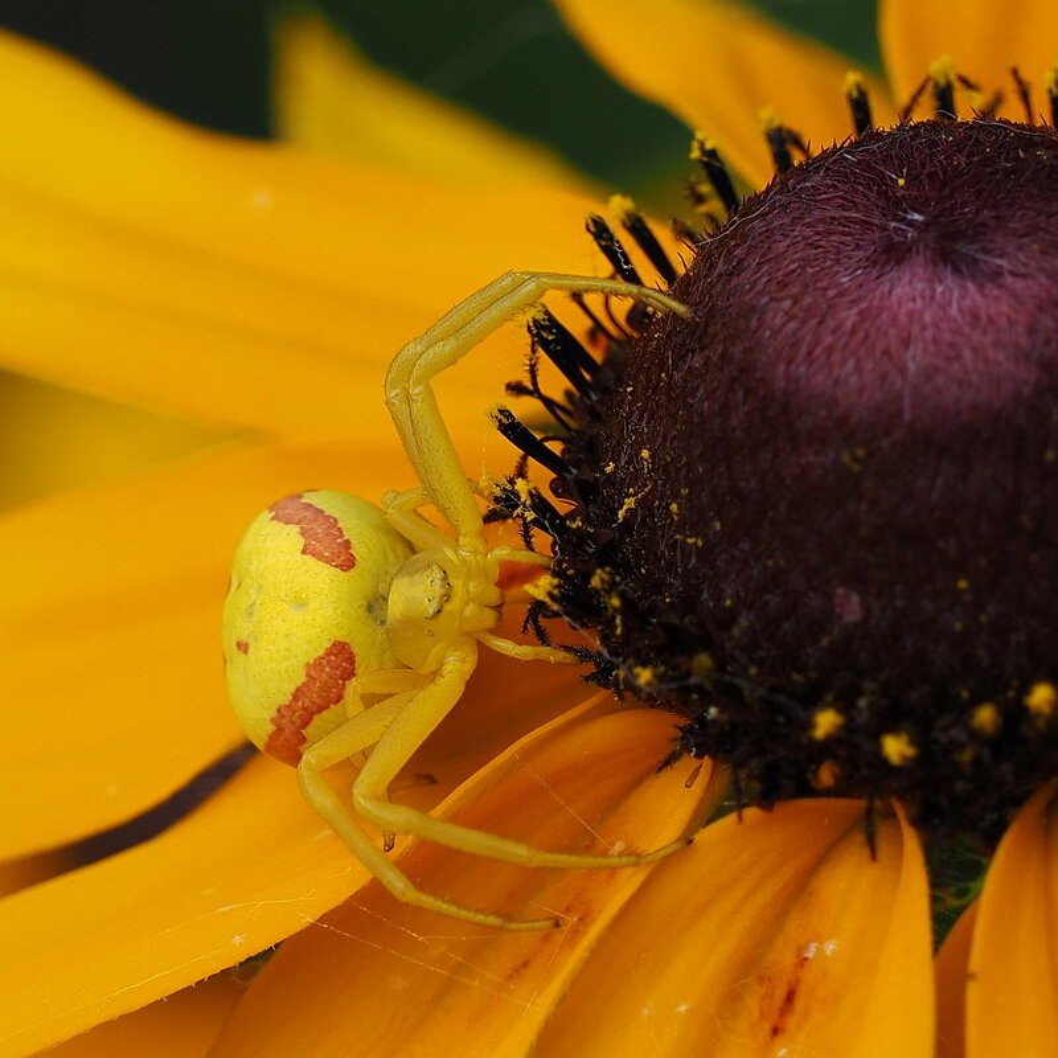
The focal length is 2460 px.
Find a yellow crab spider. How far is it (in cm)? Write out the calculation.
Position in the image: (388, 611)
Endpoints: (345, 844), (467, 299)
Span in the image = √((467 - 345)² + (844 - 299)²) = 558 px
Real span ≈ 1.4 cm
Distance from the camera = focal length × real span / span in the image = 2460 × 1.4 / 558 = 6.2 cm
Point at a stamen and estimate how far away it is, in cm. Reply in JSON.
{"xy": [564, 351], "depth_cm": 6.5}
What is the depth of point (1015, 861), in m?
0.054
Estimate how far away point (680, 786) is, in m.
0.059
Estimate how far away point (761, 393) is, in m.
0.055
